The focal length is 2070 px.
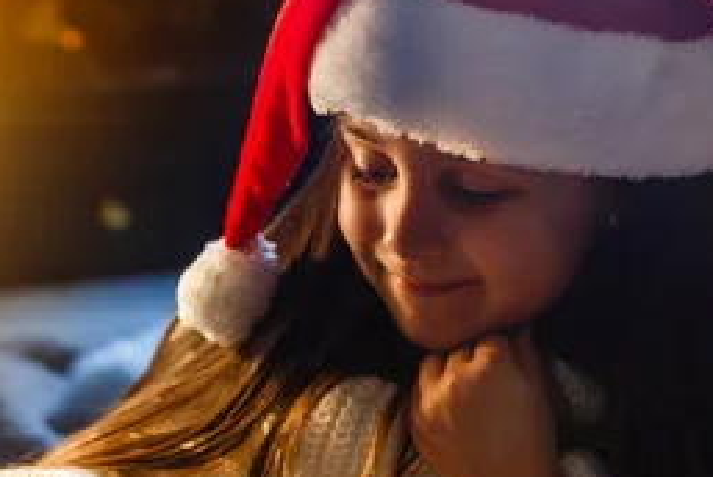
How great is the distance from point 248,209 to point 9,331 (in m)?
1.14

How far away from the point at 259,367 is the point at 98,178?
1399 millimetres

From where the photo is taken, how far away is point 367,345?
1.16 metres

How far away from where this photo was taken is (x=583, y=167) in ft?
3.31

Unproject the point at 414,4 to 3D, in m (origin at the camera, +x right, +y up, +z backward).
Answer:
(0.03, 0.11, -1.01)

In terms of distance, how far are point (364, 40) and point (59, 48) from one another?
1.51 meters

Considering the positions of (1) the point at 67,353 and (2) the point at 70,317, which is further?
(2) the point at 70,317

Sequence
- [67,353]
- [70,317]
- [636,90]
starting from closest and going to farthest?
[636,90] < [67,353] < [70,317]

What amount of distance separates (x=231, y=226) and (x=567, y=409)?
21 centimetres

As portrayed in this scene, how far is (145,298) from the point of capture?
246cm

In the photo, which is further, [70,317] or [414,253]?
[70,317]

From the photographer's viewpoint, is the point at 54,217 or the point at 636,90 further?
the point at 54,217

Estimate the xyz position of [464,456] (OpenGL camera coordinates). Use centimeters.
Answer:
(5, -11, -106)

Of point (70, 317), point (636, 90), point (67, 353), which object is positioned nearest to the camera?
point (636, 90)

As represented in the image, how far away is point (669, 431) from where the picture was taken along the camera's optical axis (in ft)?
3.73

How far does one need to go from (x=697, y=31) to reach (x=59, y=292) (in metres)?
1.53

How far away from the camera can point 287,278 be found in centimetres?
118

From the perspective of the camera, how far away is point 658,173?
1.04m

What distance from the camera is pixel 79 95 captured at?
2.47 m

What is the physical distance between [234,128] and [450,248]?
1.56 m

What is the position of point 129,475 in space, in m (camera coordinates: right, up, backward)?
(-0.12, -0.13, -1.13)

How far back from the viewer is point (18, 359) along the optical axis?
6.22ft

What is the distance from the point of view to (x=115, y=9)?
8.32 feet
